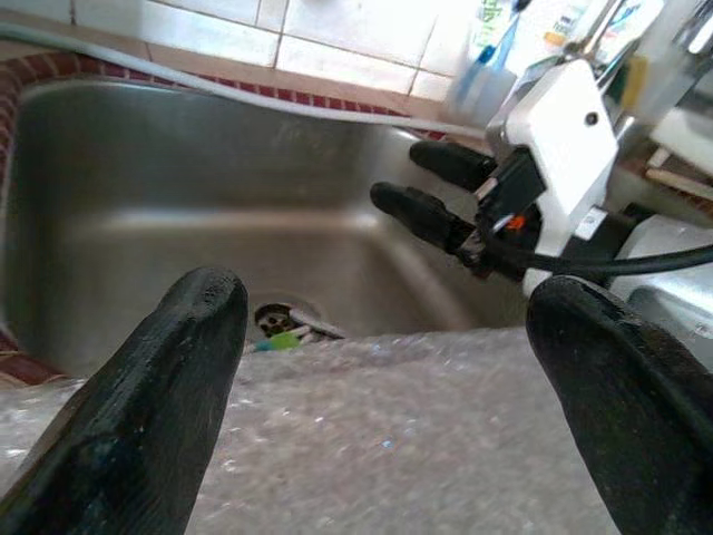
* **shallower of the point at (181, 326) and the drain at (279, 322):** The point at (181, 326)
* **shallower of the point at (185, 253) and the point at (421, 109):** The point at (185, 253)
* **shallower of the point at (417, 278) and the point at (187, 200):** The point at (187, 200)
